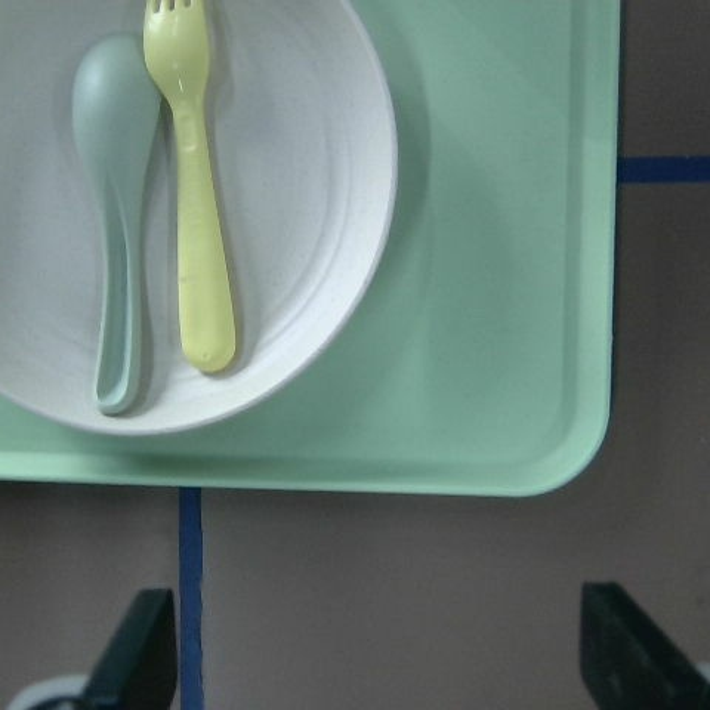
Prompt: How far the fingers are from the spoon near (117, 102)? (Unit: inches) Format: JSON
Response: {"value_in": 8.2}

